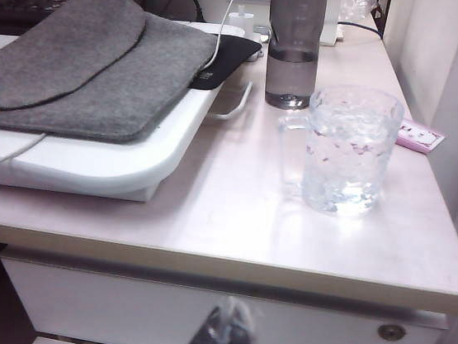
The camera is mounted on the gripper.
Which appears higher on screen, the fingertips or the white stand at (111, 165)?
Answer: The white stand at (111, 165).
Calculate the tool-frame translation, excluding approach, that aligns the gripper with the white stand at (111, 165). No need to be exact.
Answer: 11 cm left, then 6 cm down.
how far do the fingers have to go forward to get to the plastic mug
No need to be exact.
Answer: Approx. 21 cm.
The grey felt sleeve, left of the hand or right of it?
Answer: Left.
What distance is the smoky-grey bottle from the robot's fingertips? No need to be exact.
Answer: Approx. 43 cm.
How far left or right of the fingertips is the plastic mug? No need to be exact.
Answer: 8 cm right.
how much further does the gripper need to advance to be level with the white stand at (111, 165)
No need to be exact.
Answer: Approx. 19 cm.
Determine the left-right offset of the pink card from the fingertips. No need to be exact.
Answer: 20 cm right.
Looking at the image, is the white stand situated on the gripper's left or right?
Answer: Left.
